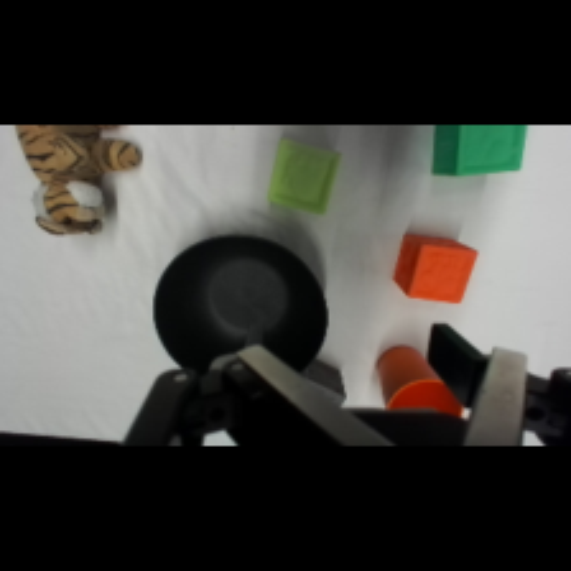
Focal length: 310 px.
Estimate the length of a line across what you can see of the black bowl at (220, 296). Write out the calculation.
Physical size ≈ 17.2 cm
Edge pixels: (156, 304), (325, 304)
Size in the image = 325 - 156 = 169 px
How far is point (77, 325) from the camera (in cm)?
38.6
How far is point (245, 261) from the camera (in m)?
0.35
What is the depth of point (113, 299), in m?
0.37
